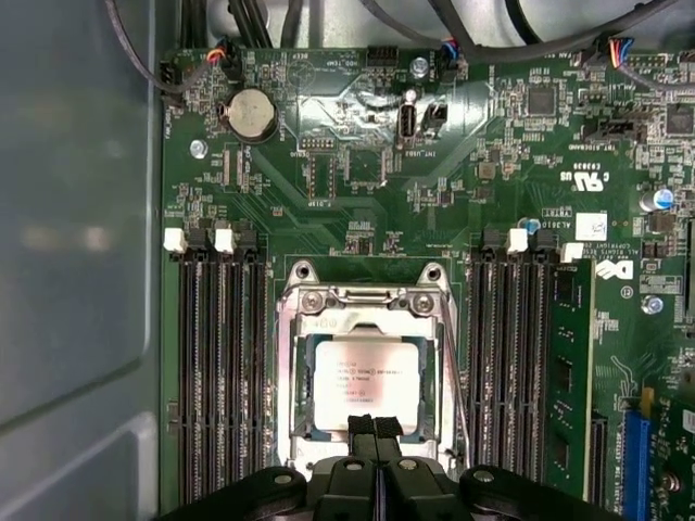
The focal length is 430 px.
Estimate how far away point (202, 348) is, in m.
0.185
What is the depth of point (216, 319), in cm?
18.5
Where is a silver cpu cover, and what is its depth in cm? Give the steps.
Location: (363, 347)
Endpoints: (278, 369), (457, 369)
Span in pixels = 457 - 278 = 179 px
True span ≈ 7.6 cm
Depth = focal length × true span / span in pixels = 430 × 7.6 / 179 = 18.3 cm
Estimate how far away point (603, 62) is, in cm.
17.5
